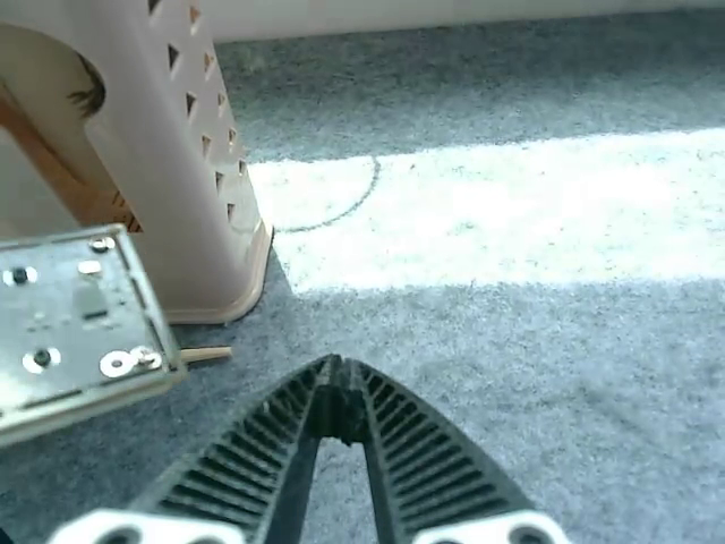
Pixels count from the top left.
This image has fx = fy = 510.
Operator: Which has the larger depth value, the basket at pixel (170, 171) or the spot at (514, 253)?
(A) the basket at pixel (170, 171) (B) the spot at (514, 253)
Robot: (B) the spot at (514, 253)
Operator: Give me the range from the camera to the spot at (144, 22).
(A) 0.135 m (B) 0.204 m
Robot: (A) 0.135 m
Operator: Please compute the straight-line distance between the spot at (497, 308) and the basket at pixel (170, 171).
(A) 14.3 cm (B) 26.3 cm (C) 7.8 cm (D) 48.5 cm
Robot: (A) 14.3 cm
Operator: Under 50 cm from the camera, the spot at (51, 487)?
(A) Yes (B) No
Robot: (A) Yes
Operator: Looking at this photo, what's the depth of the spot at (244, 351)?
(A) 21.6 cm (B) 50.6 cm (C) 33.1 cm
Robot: (A) 21.6 cm
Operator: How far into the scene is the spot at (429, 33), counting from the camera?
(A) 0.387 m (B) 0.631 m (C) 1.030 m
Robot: (A) 0.387 m
